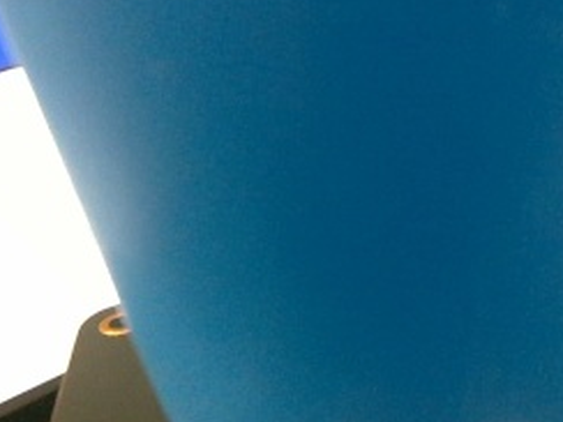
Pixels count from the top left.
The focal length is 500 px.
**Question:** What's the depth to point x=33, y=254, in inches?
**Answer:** Roughly 7.8 inches.

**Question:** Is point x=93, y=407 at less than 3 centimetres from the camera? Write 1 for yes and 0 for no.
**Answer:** 0

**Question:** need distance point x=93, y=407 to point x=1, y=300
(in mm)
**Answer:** They're about 130 millimetres apart.

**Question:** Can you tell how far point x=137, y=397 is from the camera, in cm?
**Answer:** 7.2 centimetres, roughly.

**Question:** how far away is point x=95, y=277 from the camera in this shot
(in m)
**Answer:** Depth: 0.184 metres.

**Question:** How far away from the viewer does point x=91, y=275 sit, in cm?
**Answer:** Approximately 18.5 centimetres.

